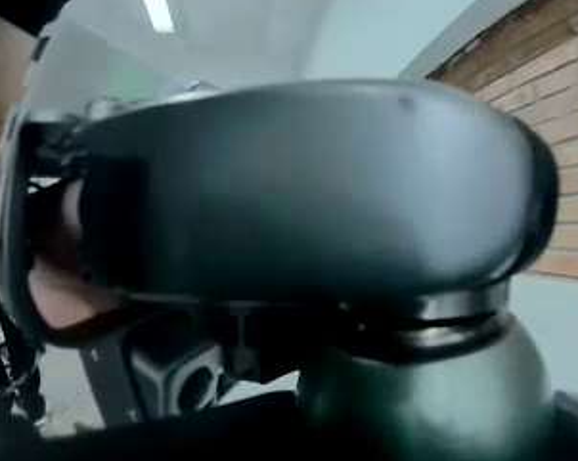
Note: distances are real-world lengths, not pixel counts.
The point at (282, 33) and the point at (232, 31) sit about 24.0 inches from each other.
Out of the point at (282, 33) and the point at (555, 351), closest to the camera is the point at (555, 351).
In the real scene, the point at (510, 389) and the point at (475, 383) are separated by 0.5 inches, point to point.
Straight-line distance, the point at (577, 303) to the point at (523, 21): 27.6 inches.
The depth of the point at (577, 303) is 10.9 inches.
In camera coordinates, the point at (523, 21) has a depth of 18.8 inches.
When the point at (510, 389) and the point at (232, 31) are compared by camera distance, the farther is the point at (232, 31).
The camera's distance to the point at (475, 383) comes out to 2.4 inches.
